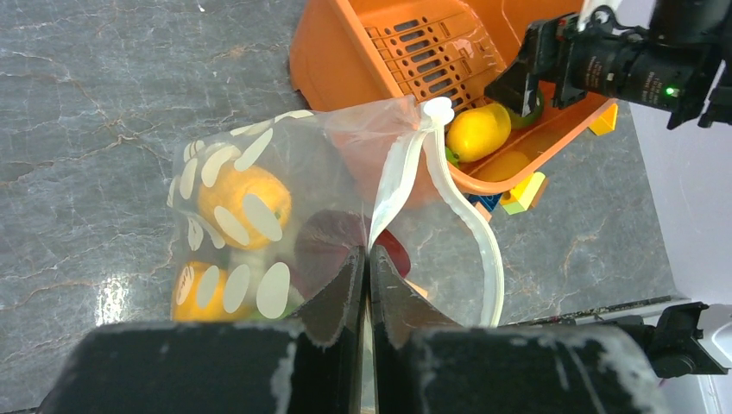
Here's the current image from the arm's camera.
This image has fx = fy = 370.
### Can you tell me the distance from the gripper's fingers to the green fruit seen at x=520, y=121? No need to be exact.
15 inches

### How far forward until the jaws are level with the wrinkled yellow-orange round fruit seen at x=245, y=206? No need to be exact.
2 inches

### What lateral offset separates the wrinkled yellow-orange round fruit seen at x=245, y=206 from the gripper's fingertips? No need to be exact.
3 inches left

